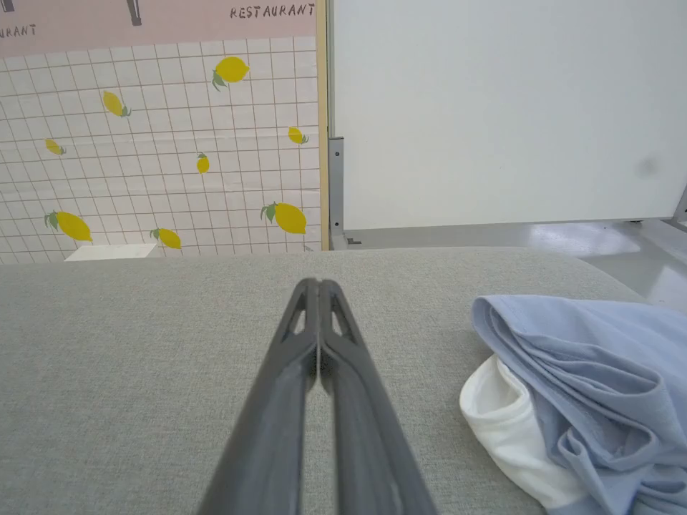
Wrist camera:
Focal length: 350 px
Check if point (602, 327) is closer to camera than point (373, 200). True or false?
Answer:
true
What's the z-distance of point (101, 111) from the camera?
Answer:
74.5 centimetres
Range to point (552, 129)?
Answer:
104.1 centimetres
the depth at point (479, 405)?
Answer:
23.4 centimetres
